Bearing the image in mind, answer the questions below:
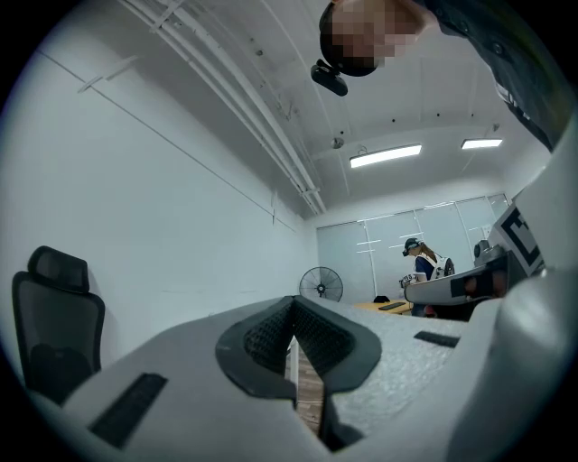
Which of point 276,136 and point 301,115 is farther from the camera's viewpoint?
point 301,115

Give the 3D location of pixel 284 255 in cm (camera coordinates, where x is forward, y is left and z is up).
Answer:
(217.2, 5.7, -42.9)

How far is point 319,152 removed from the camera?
272.5 cm

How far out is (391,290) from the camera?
200.8 centimetres

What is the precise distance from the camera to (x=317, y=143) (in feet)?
8.484

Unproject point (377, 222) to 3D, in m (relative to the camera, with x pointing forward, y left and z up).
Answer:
(2.502, -1.818, 0.137)

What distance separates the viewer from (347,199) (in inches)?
116.90

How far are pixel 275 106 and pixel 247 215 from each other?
1.543 m

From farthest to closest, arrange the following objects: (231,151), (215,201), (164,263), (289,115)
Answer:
(289,115) → (231,151) → (215,201) → (164,263)

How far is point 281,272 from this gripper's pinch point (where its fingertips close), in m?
1.982

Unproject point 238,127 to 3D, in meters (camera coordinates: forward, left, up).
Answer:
(1.677, 0.725, 1.489)

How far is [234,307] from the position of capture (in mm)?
1168

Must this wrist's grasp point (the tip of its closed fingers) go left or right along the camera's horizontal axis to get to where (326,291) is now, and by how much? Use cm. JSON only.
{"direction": "right", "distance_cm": 67.8}

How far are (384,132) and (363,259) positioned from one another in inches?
101.25

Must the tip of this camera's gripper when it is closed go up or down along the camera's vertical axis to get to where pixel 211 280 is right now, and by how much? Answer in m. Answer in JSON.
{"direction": "down", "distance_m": 0.381}

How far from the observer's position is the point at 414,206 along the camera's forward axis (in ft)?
7.226

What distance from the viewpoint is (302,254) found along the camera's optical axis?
2.773 m

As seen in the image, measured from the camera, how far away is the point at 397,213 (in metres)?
2.345

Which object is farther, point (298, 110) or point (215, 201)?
point (298, 110)

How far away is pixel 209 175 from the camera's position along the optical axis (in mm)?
1177

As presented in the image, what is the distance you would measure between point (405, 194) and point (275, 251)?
291.2 cm

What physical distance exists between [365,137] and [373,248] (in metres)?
2.239

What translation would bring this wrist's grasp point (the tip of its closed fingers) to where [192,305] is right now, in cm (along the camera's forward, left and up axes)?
(72.7, 73.2, -52.7)

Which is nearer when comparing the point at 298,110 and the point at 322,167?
the point at 298,110

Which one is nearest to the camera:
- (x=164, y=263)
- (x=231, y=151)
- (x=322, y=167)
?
(x=164, y=263)

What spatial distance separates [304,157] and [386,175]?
6.684 ft

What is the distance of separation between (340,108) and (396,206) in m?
2.164
